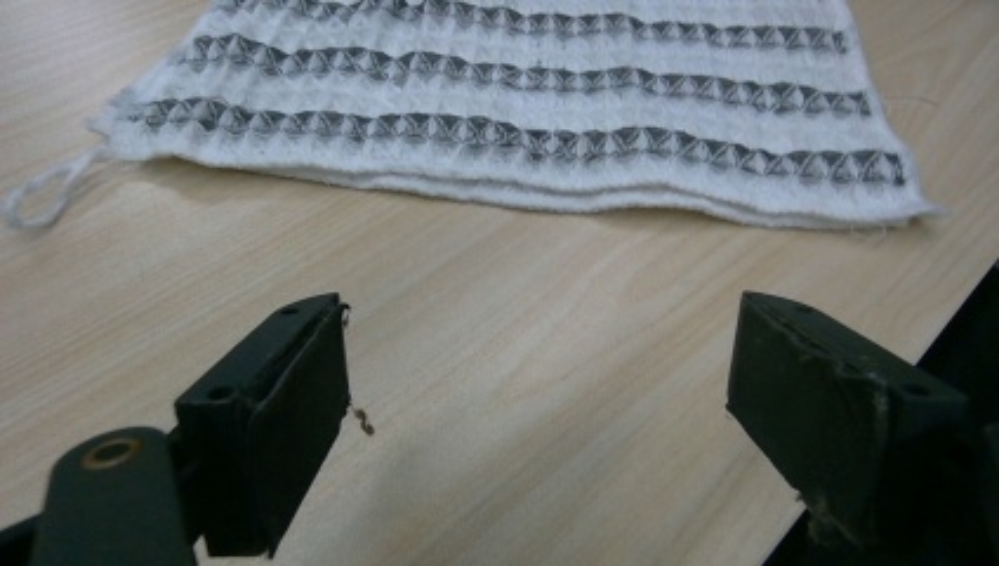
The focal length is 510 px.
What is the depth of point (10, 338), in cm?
13.5
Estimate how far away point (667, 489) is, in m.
0.12
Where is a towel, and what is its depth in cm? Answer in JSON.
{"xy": [531, 107], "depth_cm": 18.7}
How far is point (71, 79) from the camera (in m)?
0.19
